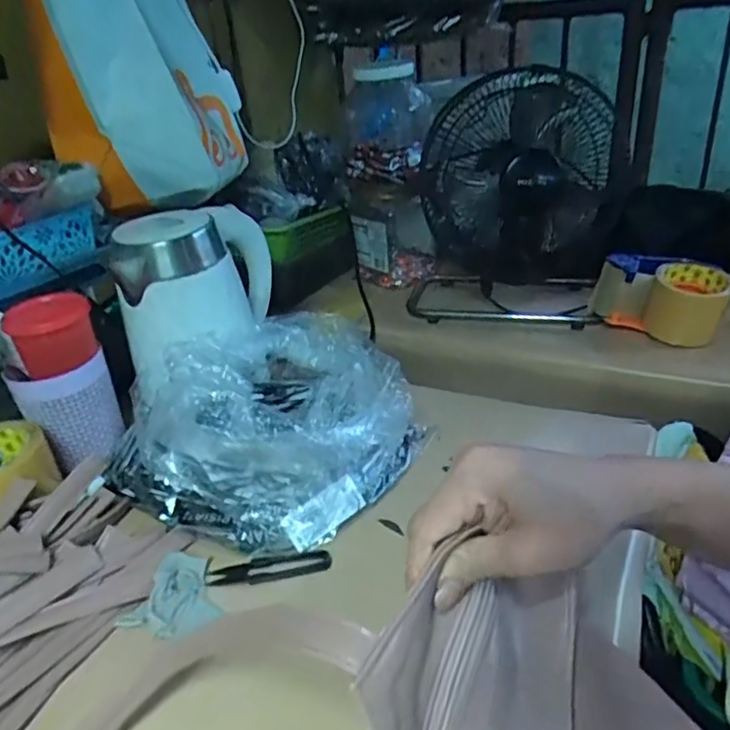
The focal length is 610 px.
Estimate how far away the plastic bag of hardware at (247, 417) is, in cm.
58.3
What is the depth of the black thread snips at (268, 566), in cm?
49.6
